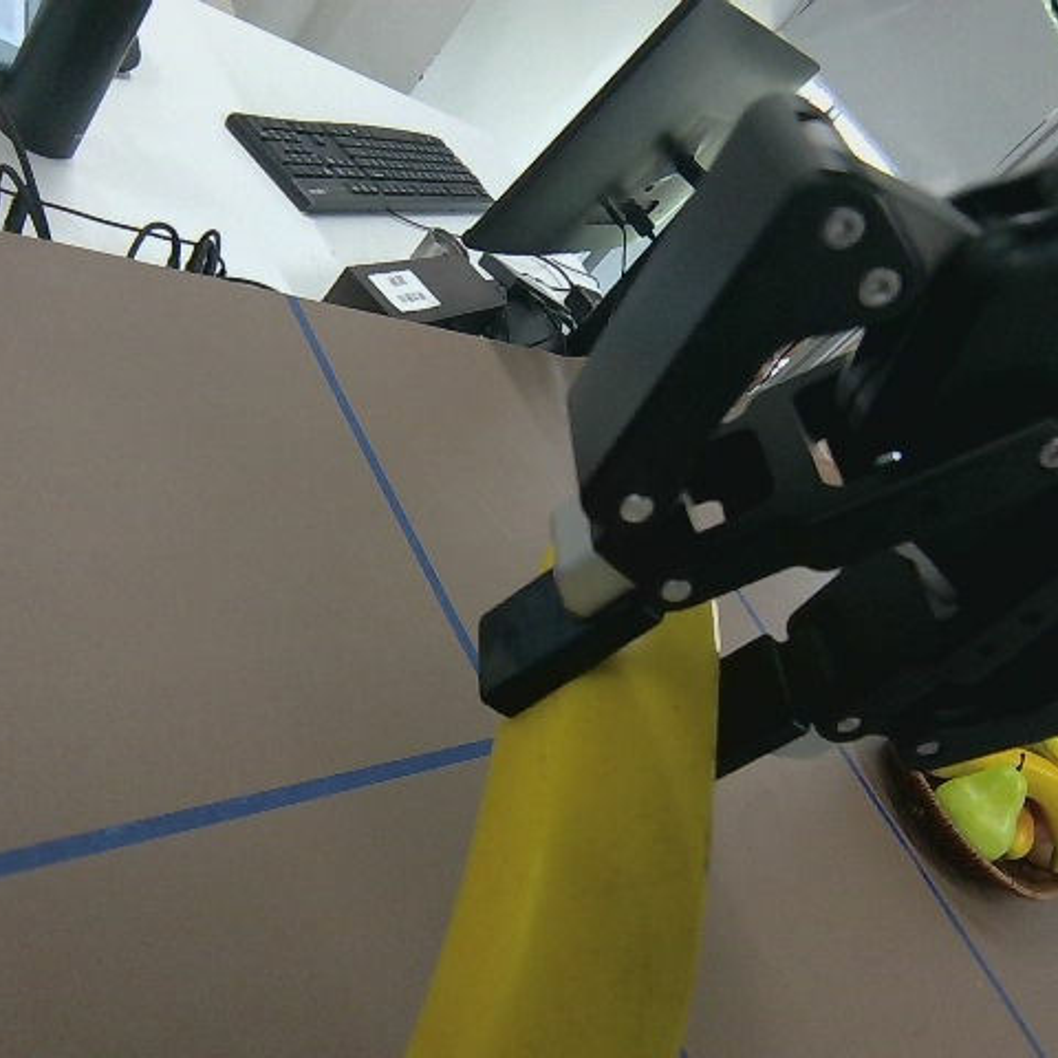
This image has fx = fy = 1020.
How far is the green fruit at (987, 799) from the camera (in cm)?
91.1
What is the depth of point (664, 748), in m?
0.188
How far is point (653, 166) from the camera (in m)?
1.131
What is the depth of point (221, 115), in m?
1.147
